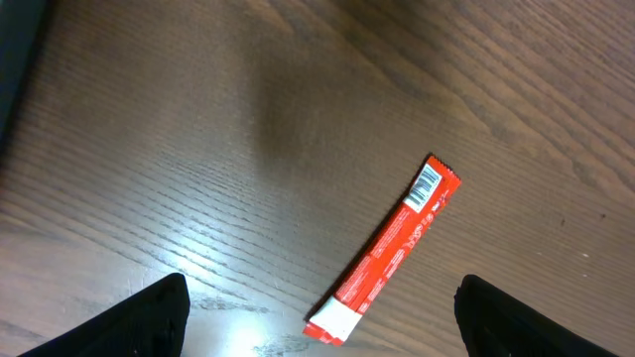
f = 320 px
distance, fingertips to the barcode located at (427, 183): 15.7 cm
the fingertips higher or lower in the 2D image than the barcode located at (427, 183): lower
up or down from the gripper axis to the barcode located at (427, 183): down
